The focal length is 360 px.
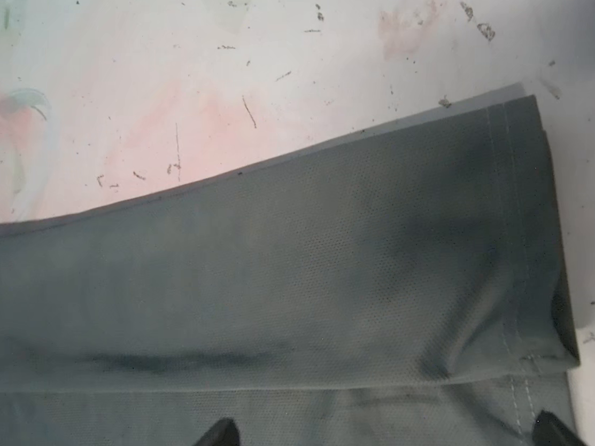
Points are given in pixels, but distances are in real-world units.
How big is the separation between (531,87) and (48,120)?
0.944ft

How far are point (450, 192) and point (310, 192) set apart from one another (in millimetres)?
66

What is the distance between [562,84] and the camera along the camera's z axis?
123 millimetres

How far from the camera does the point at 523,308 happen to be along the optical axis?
0.122 meters

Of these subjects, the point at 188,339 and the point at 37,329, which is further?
the point at 37,329

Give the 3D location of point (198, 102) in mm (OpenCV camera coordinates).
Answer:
(-51, -61, 214)

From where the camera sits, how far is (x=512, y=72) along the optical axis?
13.2 cm

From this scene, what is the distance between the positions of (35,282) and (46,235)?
2.9 centimetres

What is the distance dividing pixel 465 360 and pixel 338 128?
11.1 centimetres

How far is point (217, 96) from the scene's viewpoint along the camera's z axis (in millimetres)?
207

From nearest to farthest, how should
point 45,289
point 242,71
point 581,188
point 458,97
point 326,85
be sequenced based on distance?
point 581,188 < point 458,97 < point 326,85 < point 242,71 < point 45,289

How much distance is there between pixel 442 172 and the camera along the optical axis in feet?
0.460

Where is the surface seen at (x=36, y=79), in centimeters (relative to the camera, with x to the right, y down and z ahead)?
(-16.5, -8.9, 28.3)

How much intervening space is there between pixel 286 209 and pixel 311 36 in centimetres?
8.1

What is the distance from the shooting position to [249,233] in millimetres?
191

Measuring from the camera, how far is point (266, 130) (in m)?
0.191

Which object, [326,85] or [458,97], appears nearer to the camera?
[458,97]

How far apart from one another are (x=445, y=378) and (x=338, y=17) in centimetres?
16.1

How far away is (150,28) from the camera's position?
234mm

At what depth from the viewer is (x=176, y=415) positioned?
20.9 cm

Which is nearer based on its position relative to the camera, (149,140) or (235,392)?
(235,392)

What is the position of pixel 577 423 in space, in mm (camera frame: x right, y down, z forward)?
(105, 71, 115)

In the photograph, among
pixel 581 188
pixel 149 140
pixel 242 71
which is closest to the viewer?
pixel 581 188
